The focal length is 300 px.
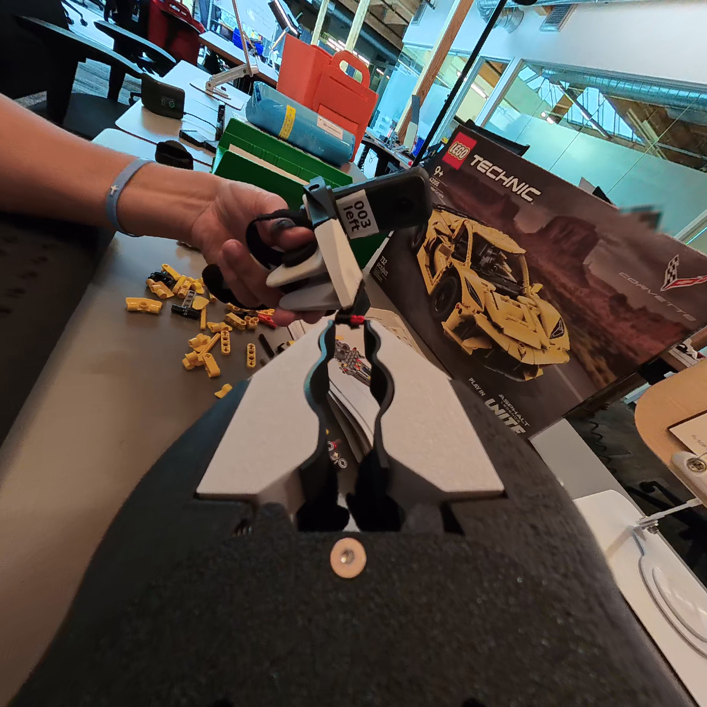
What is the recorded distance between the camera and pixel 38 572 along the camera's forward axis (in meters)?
0.142

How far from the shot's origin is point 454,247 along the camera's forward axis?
43.7 cm

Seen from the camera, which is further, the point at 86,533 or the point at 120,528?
the point at 86,533

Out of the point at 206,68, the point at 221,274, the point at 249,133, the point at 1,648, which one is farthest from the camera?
the point at 206,68

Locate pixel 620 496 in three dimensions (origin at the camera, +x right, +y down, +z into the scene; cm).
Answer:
(37.7, 20.3, 41.9)

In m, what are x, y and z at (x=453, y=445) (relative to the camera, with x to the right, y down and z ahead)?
(0.025, 0.023, 0.073)

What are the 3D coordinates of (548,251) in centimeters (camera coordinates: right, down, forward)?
(22.8, -11.9, 34.6)

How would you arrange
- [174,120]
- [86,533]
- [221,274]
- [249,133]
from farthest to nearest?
[174,120] > [249,133] > [221,274] > [86,533]

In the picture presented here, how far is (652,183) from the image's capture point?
3135 millimetres

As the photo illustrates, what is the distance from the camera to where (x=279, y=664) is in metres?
0.039

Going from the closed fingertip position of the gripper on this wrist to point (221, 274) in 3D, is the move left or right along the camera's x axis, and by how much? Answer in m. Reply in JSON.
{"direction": "left", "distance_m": 0.108}

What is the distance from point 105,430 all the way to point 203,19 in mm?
6381

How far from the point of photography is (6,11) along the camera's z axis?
762 millimetres

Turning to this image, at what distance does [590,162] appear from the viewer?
3621mm

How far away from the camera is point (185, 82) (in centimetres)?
100.5

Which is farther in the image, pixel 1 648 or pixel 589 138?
pixel 589 138

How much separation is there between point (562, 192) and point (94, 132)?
1.293 m

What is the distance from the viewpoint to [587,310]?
0.319 meters

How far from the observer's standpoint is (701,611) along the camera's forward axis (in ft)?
1.036

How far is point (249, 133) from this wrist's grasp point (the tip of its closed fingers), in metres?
0.581

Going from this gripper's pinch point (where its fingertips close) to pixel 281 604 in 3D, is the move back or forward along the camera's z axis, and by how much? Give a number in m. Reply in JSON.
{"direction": "back", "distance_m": 0.108}

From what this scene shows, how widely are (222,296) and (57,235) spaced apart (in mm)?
162

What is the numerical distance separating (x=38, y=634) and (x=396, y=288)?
509 mm

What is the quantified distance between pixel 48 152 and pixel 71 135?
0.027m

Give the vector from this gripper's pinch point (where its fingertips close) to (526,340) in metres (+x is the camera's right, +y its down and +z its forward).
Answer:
(0.214, -0.001, 0.214)

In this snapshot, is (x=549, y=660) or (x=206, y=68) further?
(x=206, y=68)

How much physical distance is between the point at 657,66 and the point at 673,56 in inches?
4.65
